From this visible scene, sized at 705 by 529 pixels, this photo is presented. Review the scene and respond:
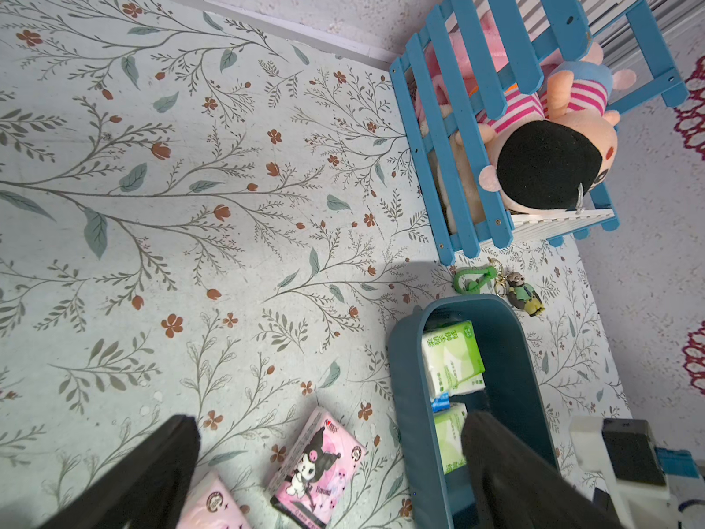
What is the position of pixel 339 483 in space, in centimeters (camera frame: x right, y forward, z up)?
(-1.2, 24.8, -17.2)

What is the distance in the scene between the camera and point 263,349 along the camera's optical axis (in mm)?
272

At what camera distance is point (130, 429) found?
211mm

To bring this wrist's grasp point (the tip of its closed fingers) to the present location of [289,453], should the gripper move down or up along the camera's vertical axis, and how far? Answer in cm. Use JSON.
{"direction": "down", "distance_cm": 10.3}

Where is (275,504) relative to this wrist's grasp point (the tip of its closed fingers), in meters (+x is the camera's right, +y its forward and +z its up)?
(-0.055, 0.128, -0.122)

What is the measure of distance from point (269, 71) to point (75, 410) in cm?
36.6

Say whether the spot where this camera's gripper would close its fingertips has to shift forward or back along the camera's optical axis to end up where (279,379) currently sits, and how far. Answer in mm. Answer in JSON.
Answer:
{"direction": "forward", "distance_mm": 177}

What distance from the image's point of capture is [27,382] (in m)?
0.19

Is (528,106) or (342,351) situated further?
(528,106)

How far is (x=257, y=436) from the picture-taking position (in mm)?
253

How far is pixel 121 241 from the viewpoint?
237 millimetres

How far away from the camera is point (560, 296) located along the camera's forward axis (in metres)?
0.55

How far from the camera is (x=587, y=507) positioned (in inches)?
2.54

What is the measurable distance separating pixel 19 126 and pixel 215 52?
19.4 centimetres

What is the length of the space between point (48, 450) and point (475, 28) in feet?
1.74

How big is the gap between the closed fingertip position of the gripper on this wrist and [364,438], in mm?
235

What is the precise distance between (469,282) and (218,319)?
33.5 cm

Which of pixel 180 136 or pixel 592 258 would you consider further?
pixel 592 258

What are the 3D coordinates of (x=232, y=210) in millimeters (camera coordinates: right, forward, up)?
(-121, 290, 51)

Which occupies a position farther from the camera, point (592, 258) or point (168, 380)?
point (592, 258)

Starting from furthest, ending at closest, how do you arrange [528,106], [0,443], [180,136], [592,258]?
[592,258] → [528,106] → [180,136] → [0,443]

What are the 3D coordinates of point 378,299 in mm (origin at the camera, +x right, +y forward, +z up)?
(29, 350, -39)

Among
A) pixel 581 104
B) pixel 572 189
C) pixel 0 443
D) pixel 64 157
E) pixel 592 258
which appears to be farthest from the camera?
pixel 592 258

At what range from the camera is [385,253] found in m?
0.37

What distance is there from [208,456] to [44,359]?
0.13 m

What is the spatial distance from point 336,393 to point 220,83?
1.101 ft

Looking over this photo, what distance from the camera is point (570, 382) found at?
0.50 m
